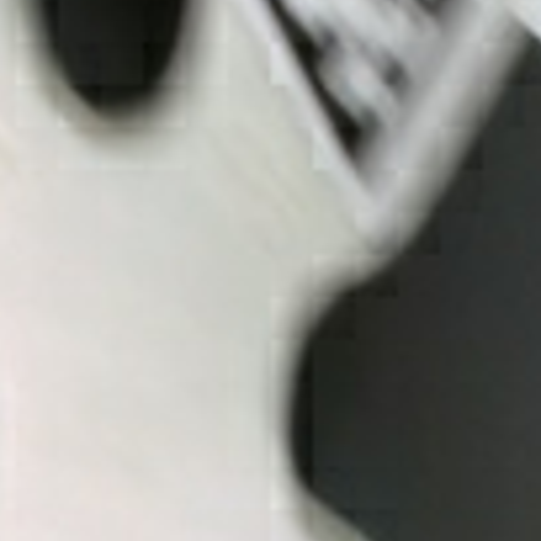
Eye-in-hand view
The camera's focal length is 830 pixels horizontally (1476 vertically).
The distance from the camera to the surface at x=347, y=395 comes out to 15.9 cm.
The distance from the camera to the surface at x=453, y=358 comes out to 15.9 cm.
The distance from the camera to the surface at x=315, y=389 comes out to 15.9 cm.
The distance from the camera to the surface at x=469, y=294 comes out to 15.7 cm.
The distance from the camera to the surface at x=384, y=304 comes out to 15.7 cm.
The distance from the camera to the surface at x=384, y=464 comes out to 16.1 cm.
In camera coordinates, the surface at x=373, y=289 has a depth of 15.7 cm.
